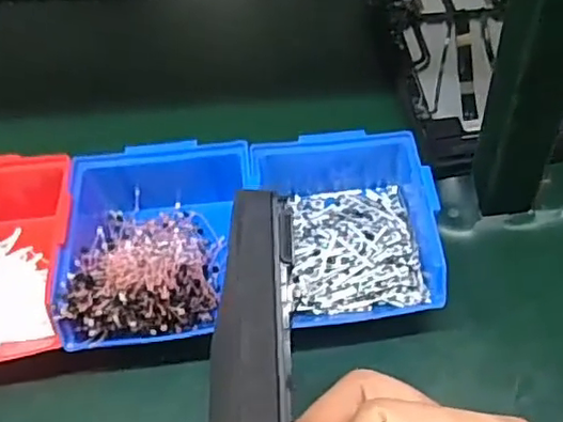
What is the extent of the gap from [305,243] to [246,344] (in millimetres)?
305

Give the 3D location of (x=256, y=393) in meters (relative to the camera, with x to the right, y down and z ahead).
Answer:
(-0.006, 0.048, 0.172)

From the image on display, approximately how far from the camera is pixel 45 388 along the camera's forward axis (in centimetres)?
46.1

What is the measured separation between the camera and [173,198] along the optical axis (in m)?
0.520

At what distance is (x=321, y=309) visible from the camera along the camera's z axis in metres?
0.446

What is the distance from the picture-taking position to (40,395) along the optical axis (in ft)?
1.504

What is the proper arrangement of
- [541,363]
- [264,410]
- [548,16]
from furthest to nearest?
[541,363] > [548,16] > [264,410]

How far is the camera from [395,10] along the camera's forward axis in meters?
0.632

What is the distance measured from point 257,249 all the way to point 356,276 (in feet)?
0.901

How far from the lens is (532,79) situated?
36.7 centimetres

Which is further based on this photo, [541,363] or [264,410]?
[541,363]

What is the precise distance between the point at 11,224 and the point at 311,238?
0.744 ft

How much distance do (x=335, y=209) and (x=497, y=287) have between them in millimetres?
140

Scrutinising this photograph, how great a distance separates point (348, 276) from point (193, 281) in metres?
0.109

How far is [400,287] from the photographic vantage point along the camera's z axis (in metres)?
0.440

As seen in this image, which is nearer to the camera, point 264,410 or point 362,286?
point 264,410

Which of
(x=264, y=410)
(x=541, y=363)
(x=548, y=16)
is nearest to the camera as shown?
(x=264, y=410)

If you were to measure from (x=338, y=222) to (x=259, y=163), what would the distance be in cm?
7.5

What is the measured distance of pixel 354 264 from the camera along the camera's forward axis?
0.460 m

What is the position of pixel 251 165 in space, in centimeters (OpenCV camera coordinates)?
(-1.9, -3.3, 47.7)

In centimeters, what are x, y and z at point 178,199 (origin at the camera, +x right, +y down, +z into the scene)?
(-7.5, -0.9, 52.1)

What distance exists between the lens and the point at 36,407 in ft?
1.487
